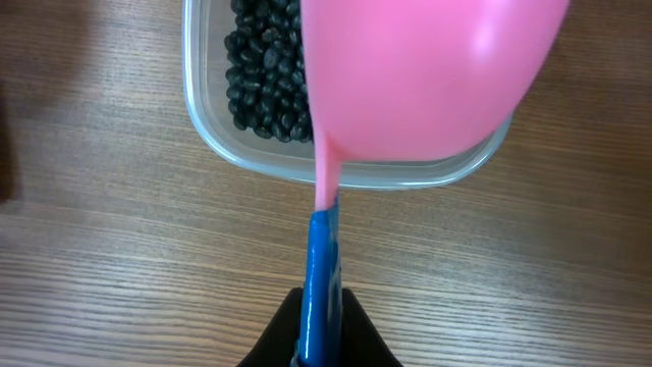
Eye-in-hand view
the surface at (530, 240) camera range (millimetres): 253
the surface at (425, 303) → the surface at (530, 240) length (millimetres): 95
spatial distance the surface at (637, 216) to the surface at (248, 293) (millimetres): 305
measured depth of the surface at (637, 216) (millimetres): 246
